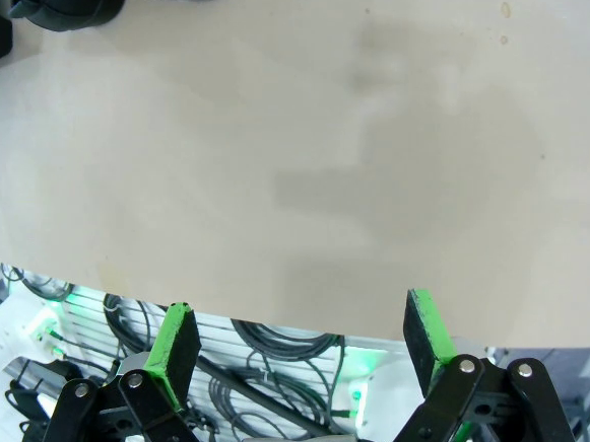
How far is the surface at (x=257, y=128) from where the picture was taken, in centimetres? Reply in plain English. Roughly 27.4 centimeters from the viewpoint.
Need depth of the surface at (x=289, y=285) from the camera. I need it in centimetres. Reply in plain English. The depth is 32.5 centimeters.
Quick one: depth of the surface at (x=260, y=248), in centimetres? Reply in plain English. About 31.7 centimeters from the camera.
Less than 29 centimeters from the camera: is that where the surface at (x=252, y=352) is? Return a boolean. false
Estimate the extra distance from the camera to the surface at (x=297, y=383) compared with the surface at (x=49, y=0). I need it in centimetres. Reply in plain English. Depth difference is 39.2 centimeters.
How far away does the surface at (x=232, y=105) sit from the point where this was shot, in centimetres? Reply in plain English. 27.2 centimeters.
How distant is the surface at (x=260, y=248) from the surface at (x=297, y=383), in centimetres? Reply in plain English. My estimate is 36.2 centimeters.
Q: distance between the surface at (x=252, y=352) and the surface at (x=289, y=285), in centimetres? Reply in plain English. The distance is about 29.9 centimeters.
